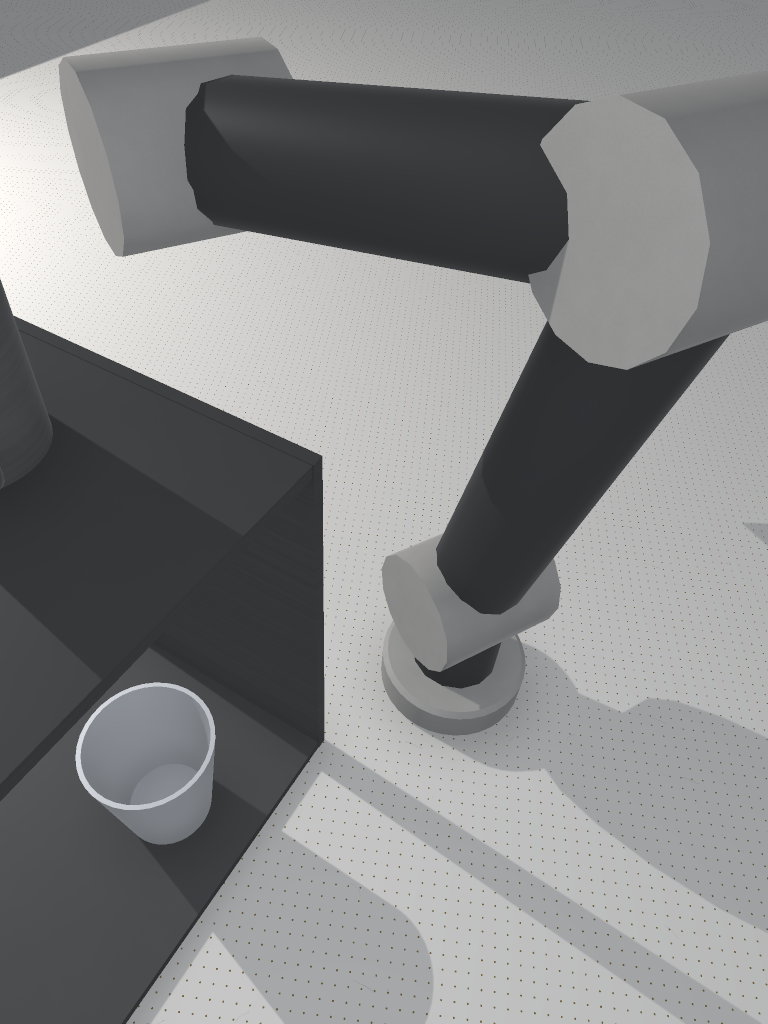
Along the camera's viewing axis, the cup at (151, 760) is 55.4cm out.
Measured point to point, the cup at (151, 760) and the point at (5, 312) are 35.8cm apart.
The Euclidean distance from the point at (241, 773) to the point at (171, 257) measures 79.8cm.
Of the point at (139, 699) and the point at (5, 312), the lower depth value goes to the point at (5, 312).
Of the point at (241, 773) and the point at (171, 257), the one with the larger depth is the point at (171, 257).
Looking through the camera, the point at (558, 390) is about 33.4cm away.
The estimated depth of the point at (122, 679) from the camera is 61.5cm.
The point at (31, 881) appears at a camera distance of 50.8cm.
